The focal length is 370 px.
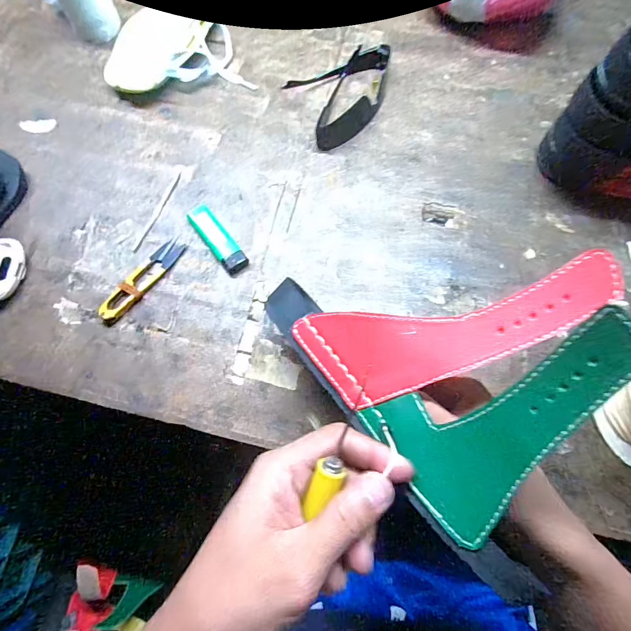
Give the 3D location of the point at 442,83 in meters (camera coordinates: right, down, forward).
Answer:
(0.149, -0.271, 0.429)

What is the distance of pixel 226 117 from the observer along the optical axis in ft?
1.362

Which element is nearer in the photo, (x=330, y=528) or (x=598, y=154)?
(x=330, y=528)

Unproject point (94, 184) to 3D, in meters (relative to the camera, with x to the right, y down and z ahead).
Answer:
(-0.233, -0.138, 0.387)

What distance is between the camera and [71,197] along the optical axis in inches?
15.05

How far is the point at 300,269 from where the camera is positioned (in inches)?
14.08

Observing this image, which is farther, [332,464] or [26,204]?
[26,204]

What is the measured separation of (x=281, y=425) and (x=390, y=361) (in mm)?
128

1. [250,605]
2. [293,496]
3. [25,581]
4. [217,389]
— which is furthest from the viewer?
[25,581]

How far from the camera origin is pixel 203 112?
417mm

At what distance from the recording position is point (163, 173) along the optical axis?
392 mm

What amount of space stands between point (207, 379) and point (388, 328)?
17.7 cm

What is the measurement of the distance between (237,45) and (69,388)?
427 mm

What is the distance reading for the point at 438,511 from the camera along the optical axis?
0.641ft

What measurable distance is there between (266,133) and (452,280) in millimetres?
257

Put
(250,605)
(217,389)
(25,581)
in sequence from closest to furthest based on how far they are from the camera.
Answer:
(250,605), (217,389), (25,581)

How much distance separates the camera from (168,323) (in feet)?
1.121

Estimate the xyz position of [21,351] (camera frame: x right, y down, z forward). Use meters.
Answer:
(-0.265, 0.033, 0.332)

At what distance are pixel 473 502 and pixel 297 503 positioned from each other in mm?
91

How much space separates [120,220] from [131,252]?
0.040 metres

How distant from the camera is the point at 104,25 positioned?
43.9cm

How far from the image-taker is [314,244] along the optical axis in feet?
1.199

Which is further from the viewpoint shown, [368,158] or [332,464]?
[368,158]
